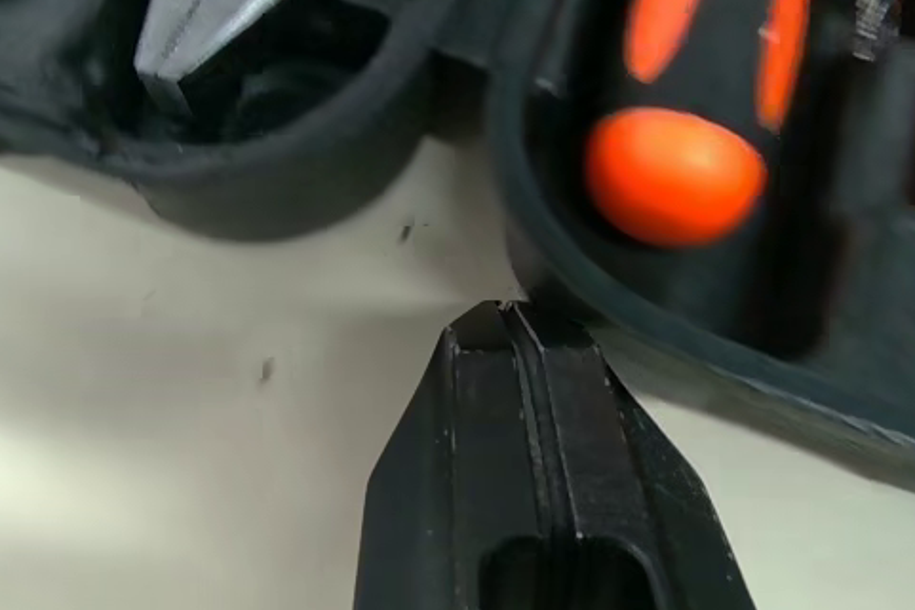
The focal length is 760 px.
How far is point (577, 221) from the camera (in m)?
0.09
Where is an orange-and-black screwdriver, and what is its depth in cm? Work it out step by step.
Position in the image: (680, 158)
Edge pixels: (632, 6), (802, 58)
Apparent span = √((802 − 632)² + (58 − 6)²) = 178 px
Physical span ≈ 2.2 cm
Distance from the camera = focal length × physical span / apparent span = 760 × 2.2 / 178 = 9.4 cm
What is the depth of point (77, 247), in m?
0.11
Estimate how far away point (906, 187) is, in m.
0.09
